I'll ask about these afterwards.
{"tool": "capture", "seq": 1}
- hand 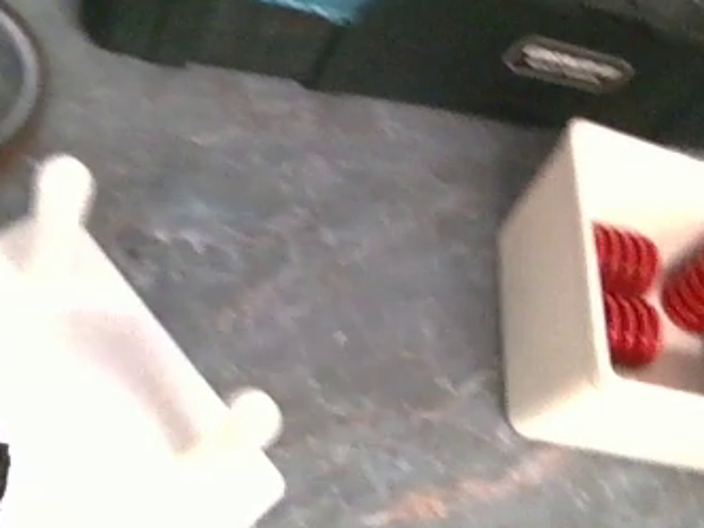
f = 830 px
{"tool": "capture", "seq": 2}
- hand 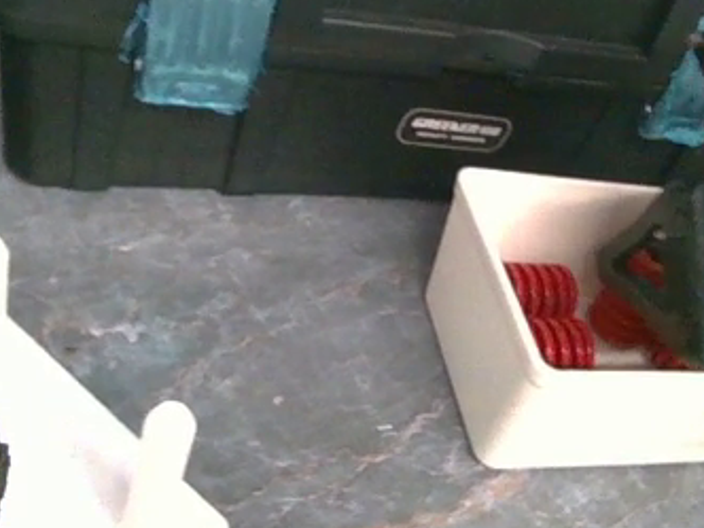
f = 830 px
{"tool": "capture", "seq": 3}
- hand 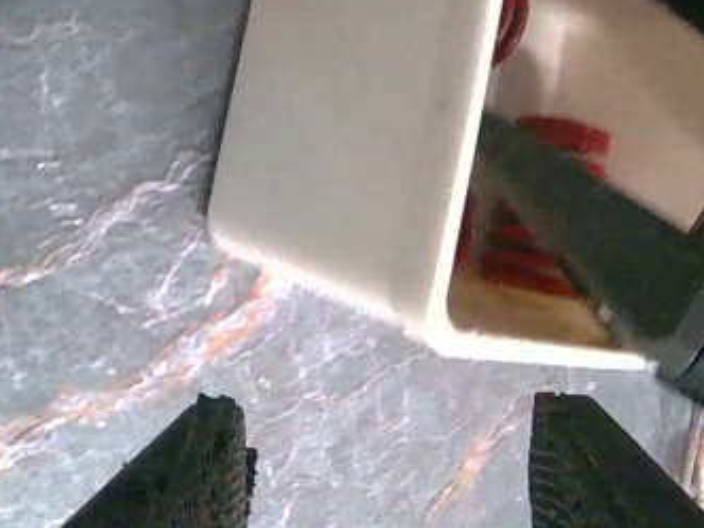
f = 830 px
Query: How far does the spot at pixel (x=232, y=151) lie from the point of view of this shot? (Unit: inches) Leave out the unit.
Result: 7.1
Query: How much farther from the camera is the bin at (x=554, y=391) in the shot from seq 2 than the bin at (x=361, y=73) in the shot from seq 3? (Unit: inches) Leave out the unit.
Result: 5.8
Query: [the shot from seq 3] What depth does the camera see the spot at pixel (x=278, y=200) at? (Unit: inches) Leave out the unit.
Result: 6.5
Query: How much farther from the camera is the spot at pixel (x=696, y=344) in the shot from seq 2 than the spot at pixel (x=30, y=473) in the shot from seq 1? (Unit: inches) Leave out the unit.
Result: 1.5
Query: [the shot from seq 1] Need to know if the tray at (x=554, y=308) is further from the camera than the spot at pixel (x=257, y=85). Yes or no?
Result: No
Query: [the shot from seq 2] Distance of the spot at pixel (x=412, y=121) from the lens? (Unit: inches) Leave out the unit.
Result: 16.1
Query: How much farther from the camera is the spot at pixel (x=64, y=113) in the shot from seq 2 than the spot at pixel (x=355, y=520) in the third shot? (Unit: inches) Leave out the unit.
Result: 4.8
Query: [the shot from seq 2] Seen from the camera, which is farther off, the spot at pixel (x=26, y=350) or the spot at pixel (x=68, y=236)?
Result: spot at pixel (x=68, y=236)
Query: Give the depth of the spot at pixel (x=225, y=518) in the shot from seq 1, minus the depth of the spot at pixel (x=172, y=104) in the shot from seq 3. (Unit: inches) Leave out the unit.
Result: 3.7
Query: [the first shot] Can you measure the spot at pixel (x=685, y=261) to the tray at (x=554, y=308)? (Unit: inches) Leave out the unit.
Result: 4.5
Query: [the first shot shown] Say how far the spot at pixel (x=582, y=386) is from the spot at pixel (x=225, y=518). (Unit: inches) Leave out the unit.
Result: 4.9
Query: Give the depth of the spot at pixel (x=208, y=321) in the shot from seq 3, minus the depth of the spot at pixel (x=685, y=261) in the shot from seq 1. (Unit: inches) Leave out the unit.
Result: -7.7
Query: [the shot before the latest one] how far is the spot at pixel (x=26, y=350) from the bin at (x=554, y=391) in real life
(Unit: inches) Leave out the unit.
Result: 7.6
